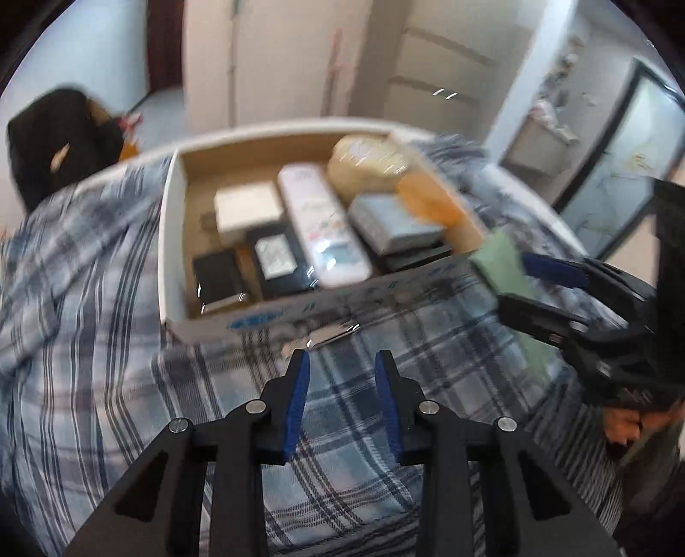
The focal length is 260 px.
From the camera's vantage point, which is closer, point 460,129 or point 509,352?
point 509,352

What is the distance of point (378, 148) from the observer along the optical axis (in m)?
0.224

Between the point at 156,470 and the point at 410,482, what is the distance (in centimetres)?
13.5

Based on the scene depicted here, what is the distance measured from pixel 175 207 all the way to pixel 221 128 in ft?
4.684

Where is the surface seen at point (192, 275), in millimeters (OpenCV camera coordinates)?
(-108, -10, 168)

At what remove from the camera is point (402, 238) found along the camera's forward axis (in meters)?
0.179

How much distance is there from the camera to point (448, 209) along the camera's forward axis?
0.203 metres

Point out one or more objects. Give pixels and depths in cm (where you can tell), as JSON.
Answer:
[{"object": "plaid cloth", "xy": [107, 279]}, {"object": "pouch", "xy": [499, 262], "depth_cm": 14.1}]

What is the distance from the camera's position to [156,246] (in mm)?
181

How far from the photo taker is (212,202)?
0.691 feet

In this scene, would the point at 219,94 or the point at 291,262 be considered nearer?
the point at 291,262

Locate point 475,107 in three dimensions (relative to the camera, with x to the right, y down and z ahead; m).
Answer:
(0.682, -0.935, 0.984)

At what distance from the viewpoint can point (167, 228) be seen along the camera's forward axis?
0.471 ft

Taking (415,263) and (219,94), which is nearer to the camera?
(415,263)

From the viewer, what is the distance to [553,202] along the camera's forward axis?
1.735 m

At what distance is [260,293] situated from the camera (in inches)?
6.74

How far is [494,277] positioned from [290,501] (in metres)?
0.167

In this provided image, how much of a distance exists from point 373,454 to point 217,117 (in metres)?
1.601
